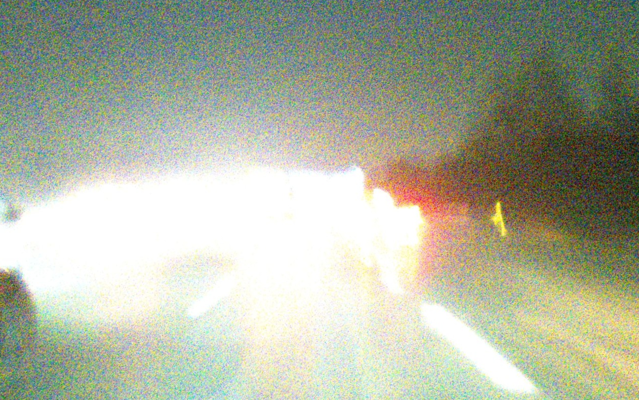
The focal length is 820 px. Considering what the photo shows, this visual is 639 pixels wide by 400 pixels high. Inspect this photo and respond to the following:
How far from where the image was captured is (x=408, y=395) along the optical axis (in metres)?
6.97

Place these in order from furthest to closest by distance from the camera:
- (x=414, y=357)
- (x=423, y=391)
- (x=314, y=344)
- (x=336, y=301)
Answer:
(x=336, y=301)
(x=314, y=344)
(x=414, y=357)
(x=423, y=391)

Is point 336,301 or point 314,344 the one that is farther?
point 336,301

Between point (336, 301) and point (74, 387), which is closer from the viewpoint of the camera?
point (74, 387)

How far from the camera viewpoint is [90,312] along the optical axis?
41.3ft

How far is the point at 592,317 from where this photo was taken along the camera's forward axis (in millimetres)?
12242

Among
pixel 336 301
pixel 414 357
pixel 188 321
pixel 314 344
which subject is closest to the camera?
pixel 414 357

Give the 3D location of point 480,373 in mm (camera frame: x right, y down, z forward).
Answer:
(1579, 1619, 7948)

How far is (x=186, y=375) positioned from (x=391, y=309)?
5997 mm

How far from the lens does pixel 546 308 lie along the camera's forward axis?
43.8 feet

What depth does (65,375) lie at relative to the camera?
7.85m

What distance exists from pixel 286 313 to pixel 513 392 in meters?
5.61

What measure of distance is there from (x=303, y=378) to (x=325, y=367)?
57cm

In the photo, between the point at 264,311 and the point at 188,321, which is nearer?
the point at 188,321

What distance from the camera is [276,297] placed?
47.0 feet

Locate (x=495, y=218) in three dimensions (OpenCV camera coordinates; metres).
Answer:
(13.07, 1.31, 60.22)

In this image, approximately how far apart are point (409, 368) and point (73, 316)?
19.6 feet

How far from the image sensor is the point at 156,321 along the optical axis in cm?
1163

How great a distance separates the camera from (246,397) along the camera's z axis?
267 inches

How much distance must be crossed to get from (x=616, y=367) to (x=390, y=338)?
2.77 meters

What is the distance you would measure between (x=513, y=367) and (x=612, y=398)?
148 cm

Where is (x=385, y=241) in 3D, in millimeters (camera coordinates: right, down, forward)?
(3406, 2018, 42323)

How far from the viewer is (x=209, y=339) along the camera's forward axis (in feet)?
32.5
